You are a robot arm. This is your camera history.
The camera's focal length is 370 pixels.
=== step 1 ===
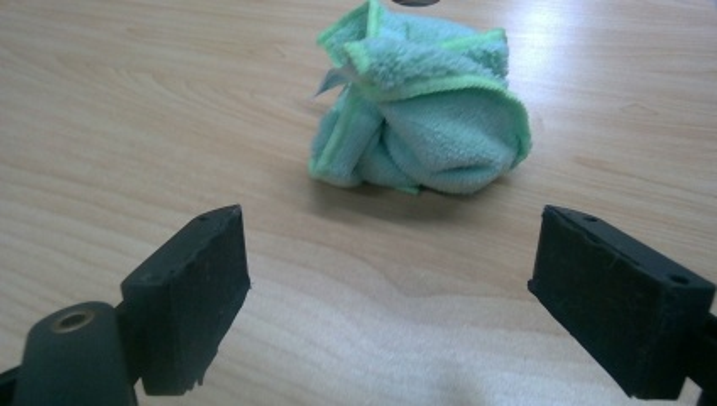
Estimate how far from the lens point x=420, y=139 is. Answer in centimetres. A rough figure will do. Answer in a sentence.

In camera coordinates, point x=420, y=139 has a depth of 16 cm.

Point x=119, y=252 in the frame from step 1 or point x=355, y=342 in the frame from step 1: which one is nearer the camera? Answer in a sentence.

Looking at point x=119, y=252 in the frame from step 1 and point x=355, y=342 in the frame from step 1, what sits nearer the lens is point x=355, y=342 in the frame from step 1.

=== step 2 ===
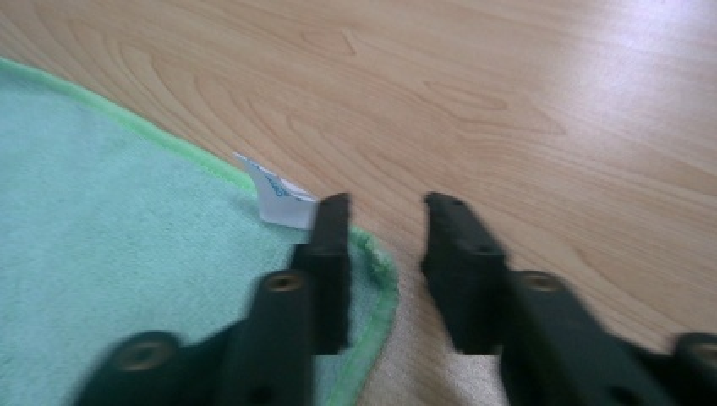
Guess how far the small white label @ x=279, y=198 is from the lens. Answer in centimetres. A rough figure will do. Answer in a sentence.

Seen from the camera, the small white label @ x=279, y=198 lies at a depth of 13 cm.

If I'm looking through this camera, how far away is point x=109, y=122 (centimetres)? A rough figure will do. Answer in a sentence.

Judging by eye, point x=109, y=122 is 15 cm from the camera.

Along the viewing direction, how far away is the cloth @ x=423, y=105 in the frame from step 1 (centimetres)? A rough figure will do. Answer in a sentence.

The distance from the camera to the cloth @ x=423, y=105 in the frame from step 1 is 16 cm.

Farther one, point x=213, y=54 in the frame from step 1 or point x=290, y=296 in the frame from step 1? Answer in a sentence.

Of point x=213, y=54 in the frame from step 1 and point x=290, y=296 in the frame from step 1, the one farther from the camera is point x=213, y=54 in the frame from step 1.

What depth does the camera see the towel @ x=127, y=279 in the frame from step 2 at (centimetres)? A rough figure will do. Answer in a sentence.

Seen from the camera, the towel @ x=127, y=279 in the frame from step 2 lies at a depth of 12 cm.

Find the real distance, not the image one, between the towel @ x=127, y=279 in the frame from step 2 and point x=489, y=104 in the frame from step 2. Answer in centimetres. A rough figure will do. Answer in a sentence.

distance from the towel @ x=127, y=279 in the frame from step 2 to point x=489, y=104 in the frame from step 2 is roughly 15 cm

